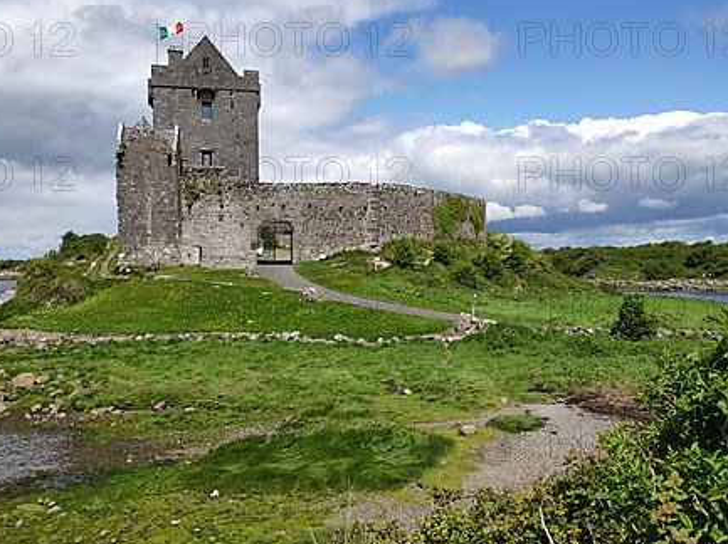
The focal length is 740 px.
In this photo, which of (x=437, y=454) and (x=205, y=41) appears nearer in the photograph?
(x=437, y=454)

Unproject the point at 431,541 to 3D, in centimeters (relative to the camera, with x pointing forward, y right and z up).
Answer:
(687, 62, -248)

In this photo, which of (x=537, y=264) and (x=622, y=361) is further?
(x=537, y=264)

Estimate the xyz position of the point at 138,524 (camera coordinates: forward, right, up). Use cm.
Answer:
(1185, -361, -405)

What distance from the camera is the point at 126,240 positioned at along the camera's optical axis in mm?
43127

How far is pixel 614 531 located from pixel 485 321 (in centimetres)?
2290

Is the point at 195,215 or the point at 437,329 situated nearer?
the point at 437,329

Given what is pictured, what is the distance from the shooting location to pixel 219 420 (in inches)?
746

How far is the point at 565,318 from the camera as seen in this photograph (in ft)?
108

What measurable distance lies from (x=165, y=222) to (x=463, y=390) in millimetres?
28655

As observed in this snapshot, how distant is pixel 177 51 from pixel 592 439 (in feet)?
142

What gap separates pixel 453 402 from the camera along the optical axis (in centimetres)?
1864

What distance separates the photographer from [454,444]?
14.6 metres

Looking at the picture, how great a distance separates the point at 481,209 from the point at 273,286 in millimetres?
24989

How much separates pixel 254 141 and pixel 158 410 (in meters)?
34.3

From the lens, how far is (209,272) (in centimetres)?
4112

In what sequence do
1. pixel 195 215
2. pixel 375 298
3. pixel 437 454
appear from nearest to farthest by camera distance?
pixel 437 454, pixel 375 298, pixel 195 215

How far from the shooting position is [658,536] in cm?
537

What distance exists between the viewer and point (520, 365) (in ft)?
73.8

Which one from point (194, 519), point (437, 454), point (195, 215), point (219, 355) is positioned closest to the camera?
point (194, 519)

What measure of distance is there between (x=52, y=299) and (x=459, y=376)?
23541 millimetres

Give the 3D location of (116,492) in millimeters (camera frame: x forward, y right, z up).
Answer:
(13662, -4571, -4087)

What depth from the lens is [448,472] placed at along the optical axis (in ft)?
43.4
